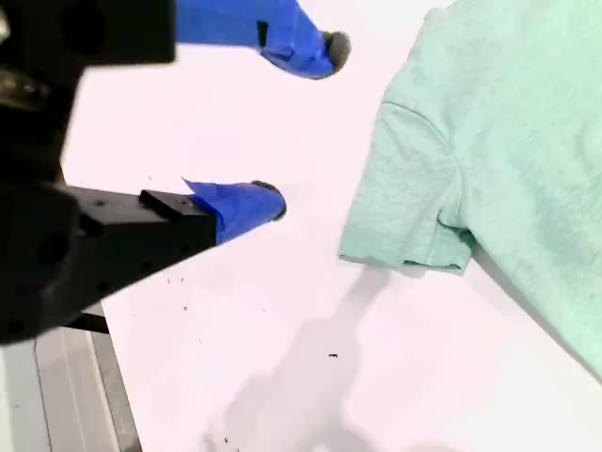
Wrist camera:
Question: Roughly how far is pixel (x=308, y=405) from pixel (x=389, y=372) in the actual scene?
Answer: 49 millimeters.

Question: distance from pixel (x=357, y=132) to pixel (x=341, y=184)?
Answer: 34 millimeters.

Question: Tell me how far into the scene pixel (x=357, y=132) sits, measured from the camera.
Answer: 233 millimeters.

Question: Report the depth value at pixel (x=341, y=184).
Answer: 232 millimeters.

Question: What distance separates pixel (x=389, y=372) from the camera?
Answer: 188 millimeters.

